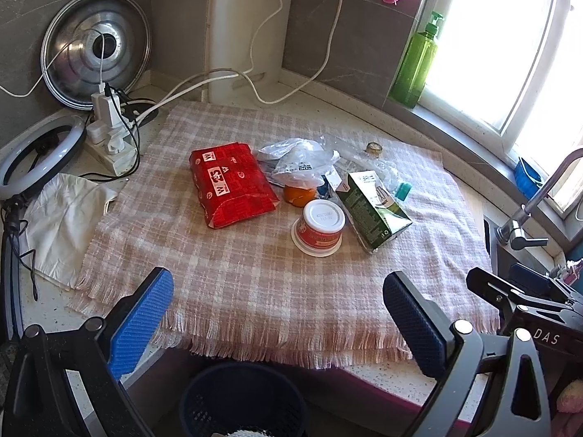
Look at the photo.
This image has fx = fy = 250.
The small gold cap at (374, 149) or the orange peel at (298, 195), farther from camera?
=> The small gold cap is more distant.
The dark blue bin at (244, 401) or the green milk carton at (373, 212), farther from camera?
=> The dark blue bin is more distant.
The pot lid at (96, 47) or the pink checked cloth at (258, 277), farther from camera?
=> The pot lid is more distant.
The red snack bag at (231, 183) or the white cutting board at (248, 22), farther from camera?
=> The white cutting board is more distant.
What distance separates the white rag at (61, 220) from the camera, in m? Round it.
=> Close to 0.28 metres.
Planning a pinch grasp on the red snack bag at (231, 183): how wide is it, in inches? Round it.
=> Looks like 4 inches.
